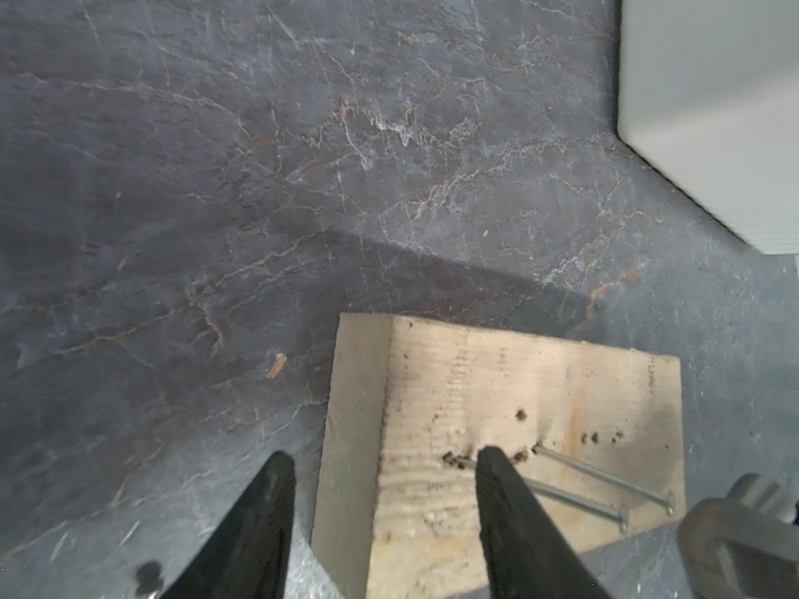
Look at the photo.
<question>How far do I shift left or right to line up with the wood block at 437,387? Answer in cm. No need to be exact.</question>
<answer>Maybe 2cm to the right.</answer>
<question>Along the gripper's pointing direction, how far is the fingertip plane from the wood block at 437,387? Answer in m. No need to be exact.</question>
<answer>About 0.03m.</answer>
